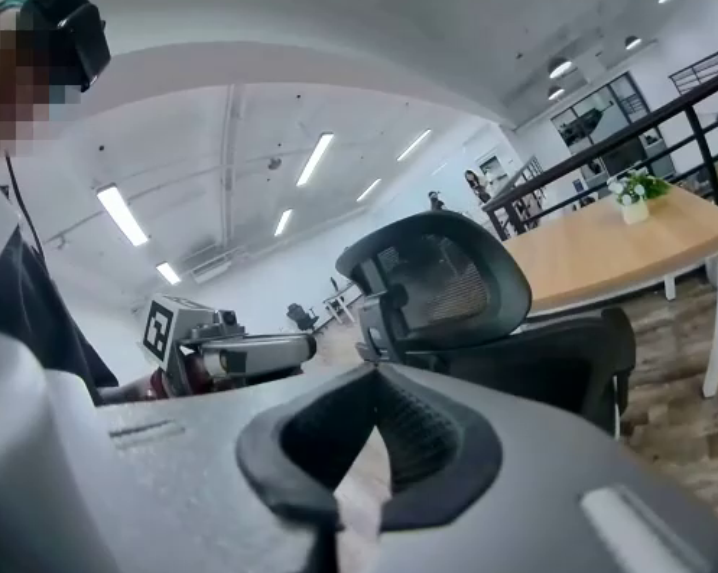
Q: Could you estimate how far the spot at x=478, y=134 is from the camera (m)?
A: 4.436 metres.
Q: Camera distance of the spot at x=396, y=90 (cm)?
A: 129.9 centimetres.
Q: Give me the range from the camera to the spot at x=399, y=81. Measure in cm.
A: 120.8 centimetres.
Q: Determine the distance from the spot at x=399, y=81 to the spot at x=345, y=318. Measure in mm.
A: 5326 millimetres.
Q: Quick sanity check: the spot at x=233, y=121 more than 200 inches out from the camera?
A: No.
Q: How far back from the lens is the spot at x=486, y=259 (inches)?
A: 9.5 inches.
